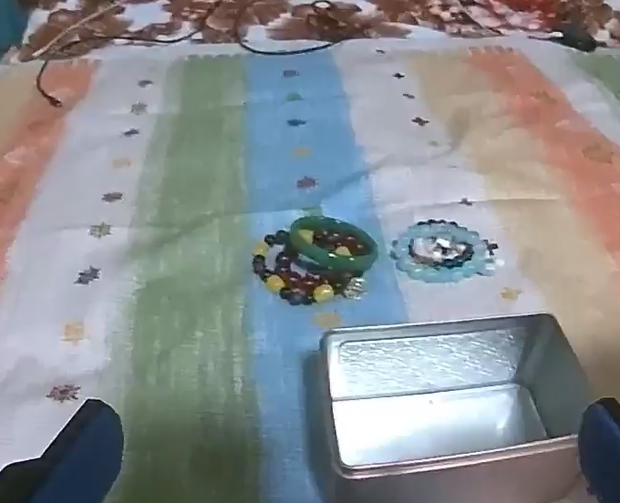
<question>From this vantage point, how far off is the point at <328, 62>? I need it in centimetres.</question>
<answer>74.1 cm</answer>
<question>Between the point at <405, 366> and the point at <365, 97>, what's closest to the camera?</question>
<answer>the point at <405, 366></answer>
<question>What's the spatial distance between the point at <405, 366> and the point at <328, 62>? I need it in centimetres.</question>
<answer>53.0 cm</answer>
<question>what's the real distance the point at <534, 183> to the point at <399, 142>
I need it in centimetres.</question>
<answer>14.9 cm</answer>
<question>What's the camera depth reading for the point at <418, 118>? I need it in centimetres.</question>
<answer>62.4 cm</answer>
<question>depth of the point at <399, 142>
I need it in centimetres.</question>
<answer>58.1 cm</answer>
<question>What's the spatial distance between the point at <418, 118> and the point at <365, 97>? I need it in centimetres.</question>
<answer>7.8 cm</answer>
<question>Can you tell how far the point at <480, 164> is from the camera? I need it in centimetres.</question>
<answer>54.5 cm</answer>
